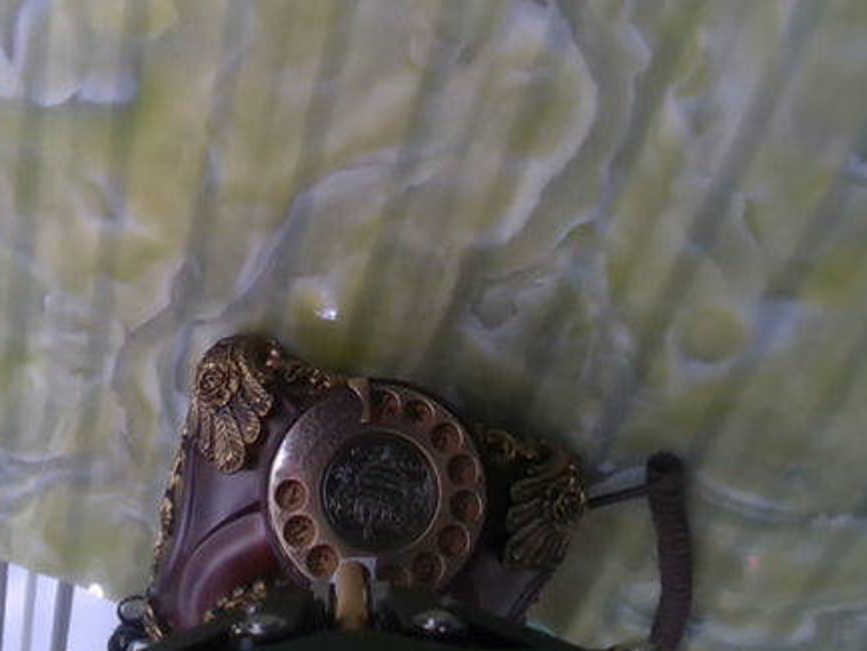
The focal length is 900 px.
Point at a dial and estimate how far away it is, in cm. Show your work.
Pixel: (378, 490)
Edge pixels: (271, 479), (485, 486)
Size in the image = √((485 - 271)² + (486 - 479)²) = 214 px
True size ≈ 8.1 cm
Distance = focal length × true size / size in the image = 900 × 8.1 / 214 = 34.1 cm
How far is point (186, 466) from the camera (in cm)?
40.3
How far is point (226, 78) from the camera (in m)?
0.361
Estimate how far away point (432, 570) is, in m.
0.337
